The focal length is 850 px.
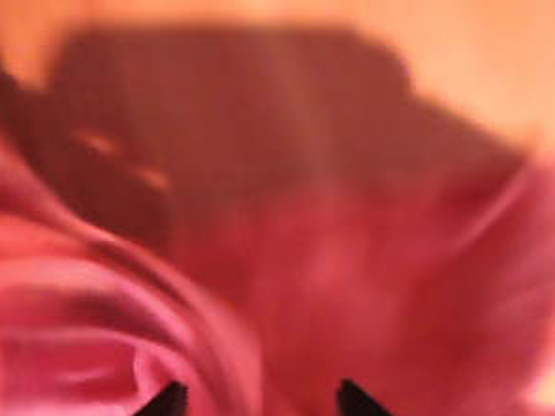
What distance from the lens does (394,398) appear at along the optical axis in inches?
8.05

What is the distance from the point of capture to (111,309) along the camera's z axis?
195 millimetres

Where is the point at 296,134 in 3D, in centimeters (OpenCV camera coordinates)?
(0.5, -1.8, 21.1)

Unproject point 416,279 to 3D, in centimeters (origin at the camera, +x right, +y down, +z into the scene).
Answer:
(3.3, 1.7, 20.7)

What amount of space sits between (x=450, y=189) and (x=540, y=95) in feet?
0.103

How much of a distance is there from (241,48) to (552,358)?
0.348ft

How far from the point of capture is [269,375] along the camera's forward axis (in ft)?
0.673

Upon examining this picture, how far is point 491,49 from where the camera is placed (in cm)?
21.2

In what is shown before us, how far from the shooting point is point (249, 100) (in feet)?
0.697

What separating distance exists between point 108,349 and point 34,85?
0.070m

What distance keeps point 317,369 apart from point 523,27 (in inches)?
3.83

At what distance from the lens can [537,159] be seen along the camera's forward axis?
20.9 centimetres

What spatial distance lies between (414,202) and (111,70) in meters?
0.082

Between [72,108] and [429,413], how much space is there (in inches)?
4.53

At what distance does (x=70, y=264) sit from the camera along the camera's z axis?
195mm

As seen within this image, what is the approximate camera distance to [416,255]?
0.681ft

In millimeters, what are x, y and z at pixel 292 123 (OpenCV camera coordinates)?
(4, -21, 212)

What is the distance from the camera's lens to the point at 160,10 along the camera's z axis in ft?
0.707
